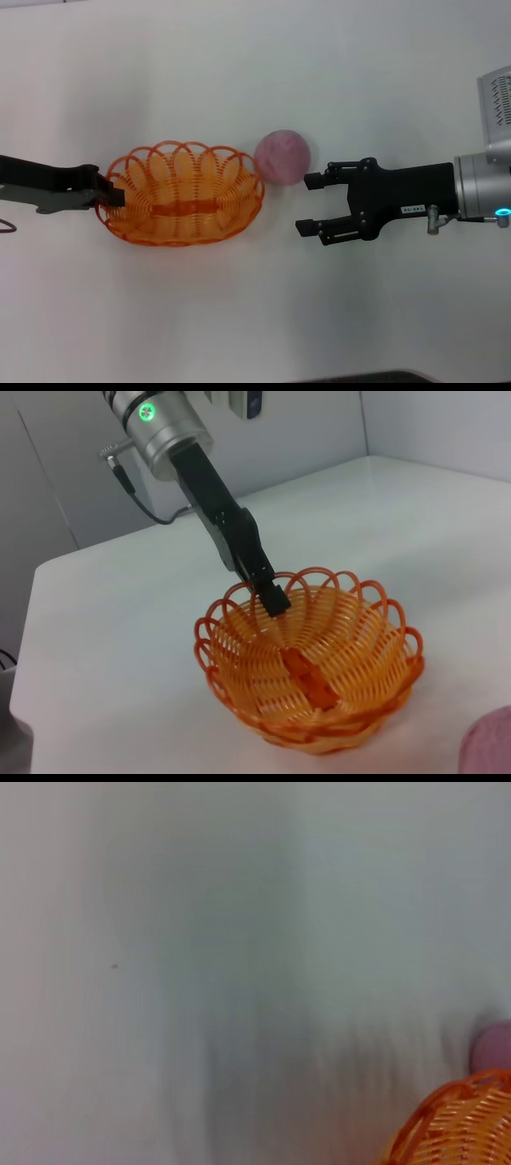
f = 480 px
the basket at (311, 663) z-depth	34.4 centimeters
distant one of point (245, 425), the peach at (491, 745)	Point (245, 425)
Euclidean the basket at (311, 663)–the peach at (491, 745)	14.8 centimeters
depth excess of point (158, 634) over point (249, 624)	9.2 centimeters
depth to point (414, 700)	30.3 centimeters
